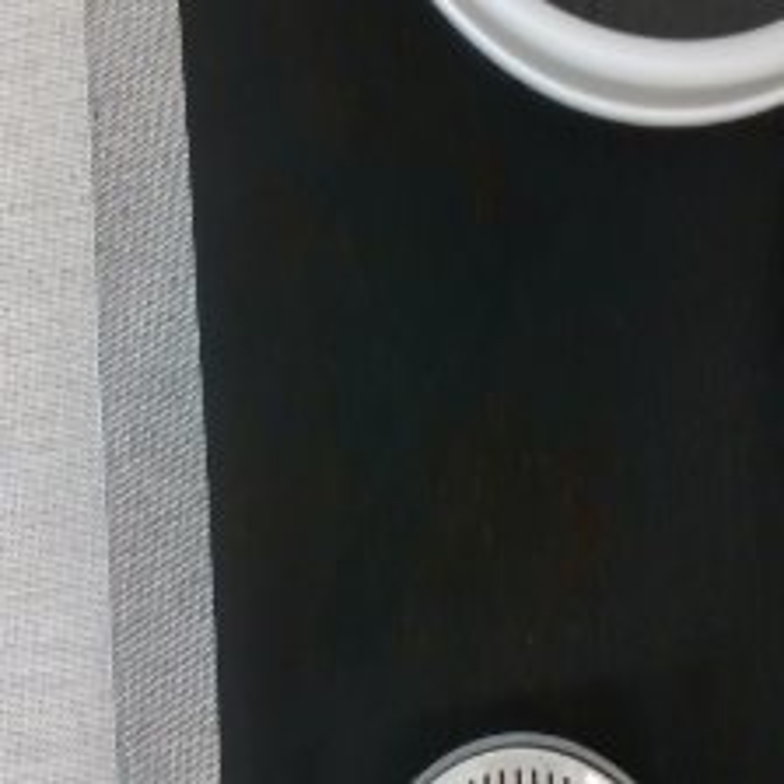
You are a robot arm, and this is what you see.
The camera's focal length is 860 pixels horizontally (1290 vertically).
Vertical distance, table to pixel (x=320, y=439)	0 millimeters
